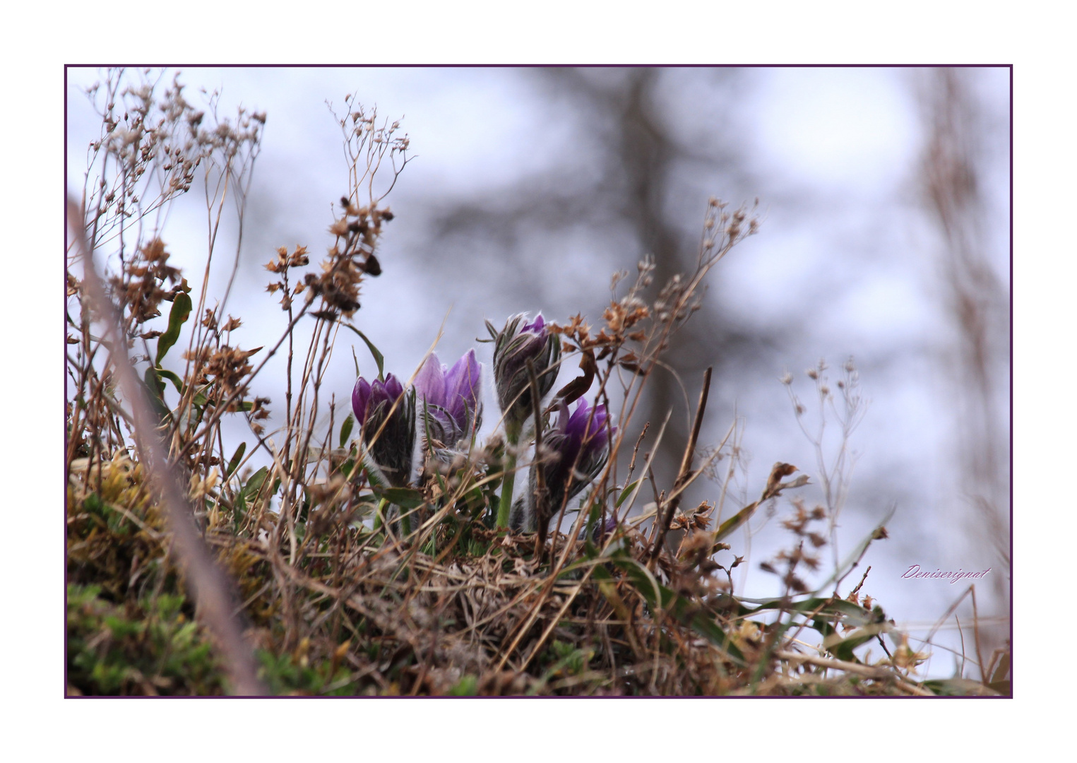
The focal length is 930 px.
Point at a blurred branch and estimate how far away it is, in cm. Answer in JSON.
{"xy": [170, 490], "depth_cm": 22.9}
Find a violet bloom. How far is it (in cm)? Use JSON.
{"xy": [566, 463], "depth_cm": 28.9}
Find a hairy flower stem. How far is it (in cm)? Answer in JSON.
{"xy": [508, 472], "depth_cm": 27.9}
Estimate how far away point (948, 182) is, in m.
0.405
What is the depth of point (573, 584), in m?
0.264
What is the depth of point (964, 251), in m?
0.382
